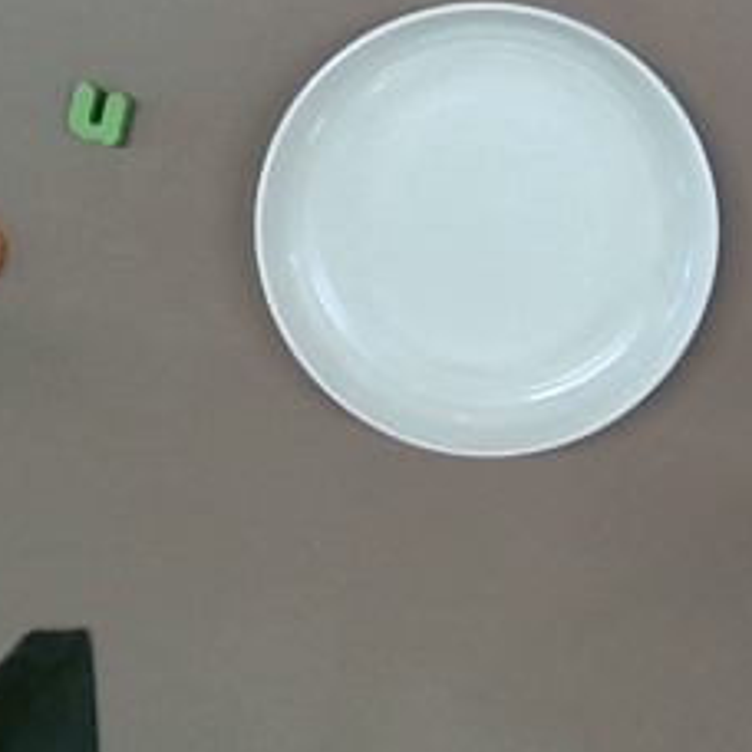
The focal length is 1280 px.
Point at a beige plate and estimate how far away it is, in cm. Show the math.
Location: (483, 229)
Opposite edges: (252, 230), (720, 230)
Size in pixels = 720 - 252 = 468 px
True size: about 20.2 cm
Depth = focal length * true size / size in pixels = 1280 * 20.2 / 468 = 55.2 cm
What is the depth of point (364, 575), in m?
0.60
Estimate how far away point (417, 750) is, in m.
0.61
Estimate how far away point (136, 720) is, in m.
0.61
